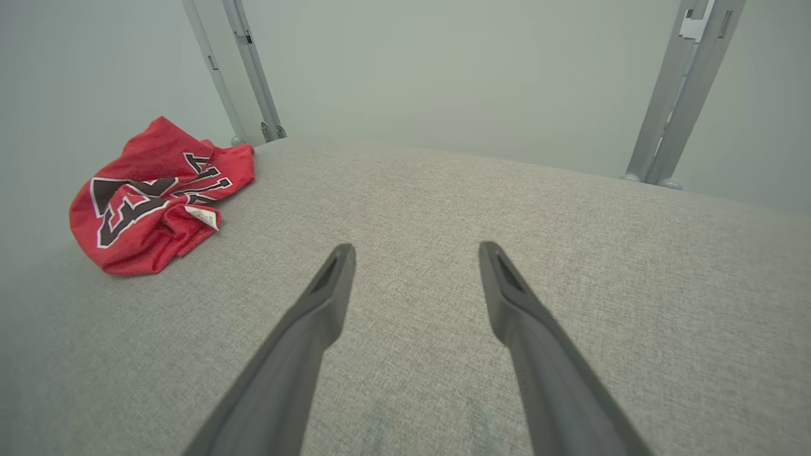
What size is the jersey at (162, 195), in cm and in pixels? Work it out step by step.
Real span ≈ 16.0 cm
Endpoints: (94, 262), (214, 145)
Span in the image = √((214 − 94)² + (262 − 145)²) = 168 px
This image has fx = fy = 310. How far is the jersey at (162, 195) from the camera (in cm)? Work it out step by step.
Depth = focal length × real span / span in the image = 310 × 16.0 / 168 = 29.5 cm
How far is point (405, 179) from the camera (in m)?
0.353
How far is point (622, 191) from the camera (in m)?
0.307
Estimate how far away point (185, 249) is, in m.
0.283
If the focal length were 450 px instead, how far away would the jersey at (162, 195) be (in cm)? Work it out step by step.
Depth = focal length × real span / span in the image = 450 × 16.0 / 168 = 42.9 cm
